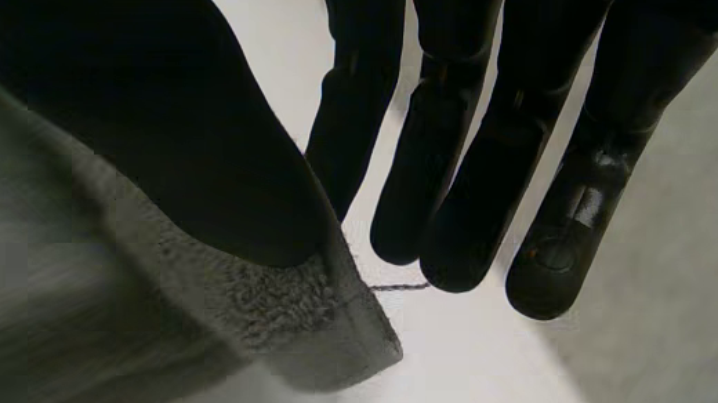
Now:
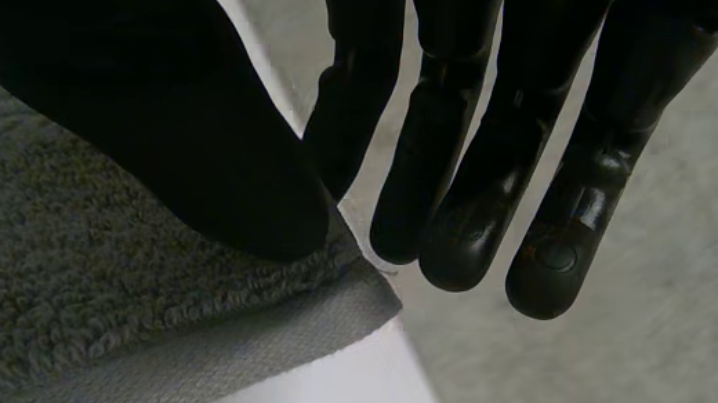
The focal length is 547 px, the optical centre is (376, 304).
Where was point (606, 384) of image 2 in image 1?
[695, 269]
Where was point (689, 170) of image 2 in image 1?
out of view
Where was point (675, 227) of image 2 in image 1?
out of view
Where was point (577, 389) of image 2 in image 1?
[665, 278]
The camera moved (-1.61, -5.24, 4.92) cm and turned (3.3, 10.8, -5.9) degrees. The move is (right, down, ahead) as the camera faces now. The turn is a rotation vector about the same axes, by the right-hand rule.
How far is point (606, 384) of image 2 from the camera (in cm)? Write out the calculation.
In image 1: (695, 269)
Lens distortion: small
Without the rotation = (695, 269) rotated by (-3.3, -10.8, 5.9) degrees = (569, 327)
Shift in y = 327 - 384 = -57 px
Pixels from centre = 327 - 304 = 23 px
Depth = (focal length * move down - pixels from centre * move ahead) / shift = (547 * (-5.24) - 23 * 4.92) / (-57) = (-2866.28 - 113.16) / (-57) = -2979.44 / (-57) = 52.3 cm
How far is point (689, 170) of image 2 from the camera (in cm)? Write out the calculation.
In image 1: out of view, so can't triangulate
Depth by eye: about 47.5 cm
